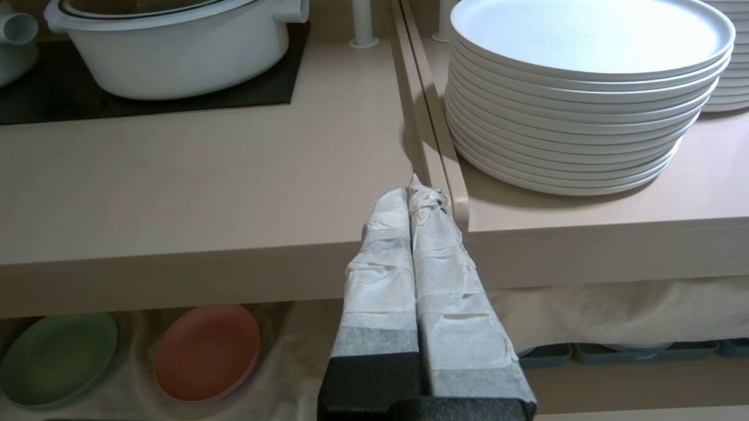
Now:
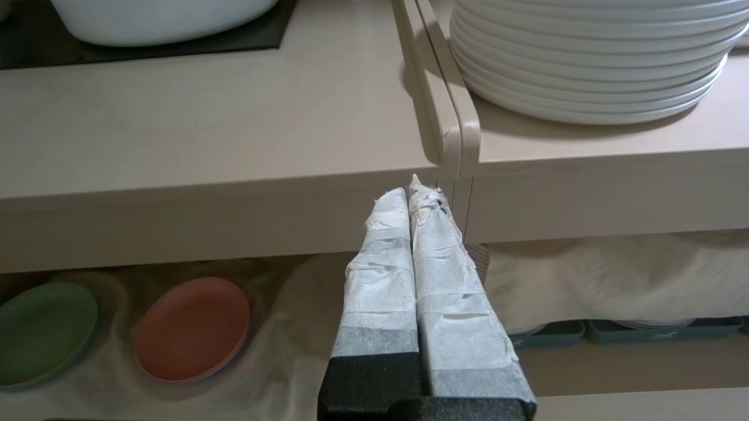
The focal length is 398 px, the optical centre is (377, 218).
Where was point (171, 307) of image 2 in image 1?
[186, 330]
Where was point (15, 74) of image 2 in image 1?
[51, 127]
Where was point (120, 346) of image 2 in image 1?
[139, 368]
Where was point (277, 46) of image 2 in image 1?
[288, 101]
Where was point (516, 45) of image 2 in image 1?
[501, 130]
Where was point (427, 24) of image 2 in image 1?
[424, 87]
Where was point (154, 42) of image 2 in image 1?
[175, 95]
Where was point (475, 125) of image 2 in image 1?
[464, 200]
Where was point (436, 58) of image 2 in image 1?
[431, 123]
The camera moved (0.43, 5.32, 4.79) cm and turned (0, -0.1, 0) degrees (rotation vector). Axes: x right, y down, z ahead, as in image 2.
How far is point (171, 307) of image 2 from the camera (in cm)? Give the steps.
Same point in image 1: (186, 330)
Lens distortion: small
Without the rotation = (186, 330) rotated by (0, 0.1, 0) degrees = (187, 330)
Parallax in y = 330 - 307 = 23 px
Pixels from centre = 330 - 218 = 112 px
Depth = (focal length * move down - pixels from centre * move ahead) / parallax = (398 * 5.32 - 112 * 4.79) / 23 = (2117.36 - 536.48) / 23 = 1580.88 / 23 = 68.7 cm
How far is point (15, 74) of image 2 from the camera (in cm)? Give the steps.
Same point in image 1: (51, 127)
Lens distortion: small
Without the rotation = (51, 127) rotated by (0, 0.1, 0) degrees = (52, 127)
Parallax in y = 127 - 74 = 53 px
Pixels from centre = 127 - 218 = -91 px
Depth = (focal length * move down - pixels from centre * move ahead) / parallax = (398 * 5.32 - (-91) * 4.79) / 53 = (2117.36 - (-435.89)) / 53 = 2553.25 / 53 = 48.2 cm
